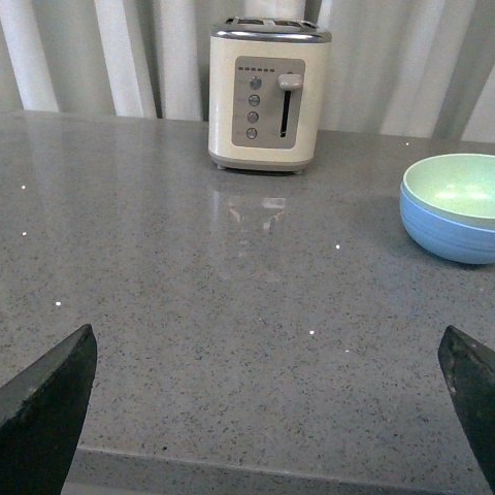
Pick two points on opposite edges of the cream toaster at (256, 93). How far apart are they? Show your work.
Real size ≈ 14.6 cm
Edges: (210, 91), (322, 97)
Size in the image = √((322 − 210)² + (97 − 91)²) = 112 px
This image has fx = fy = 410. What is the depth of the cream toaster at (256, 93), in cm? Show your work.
Distance = focal length × real size ÷ size in the image = 410 × 14.6 ÷ 112 = 53.4 cm
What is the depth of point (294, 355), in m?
0.30
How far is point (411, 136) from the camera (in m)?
0.79
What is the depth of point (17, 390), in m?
0.07
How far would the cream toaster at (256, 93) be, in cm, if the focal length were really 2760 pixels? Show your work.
Distance = focal length × real size ÷ size in the image = 2760 × 14.6 ÷ 112 = 359.8 cm
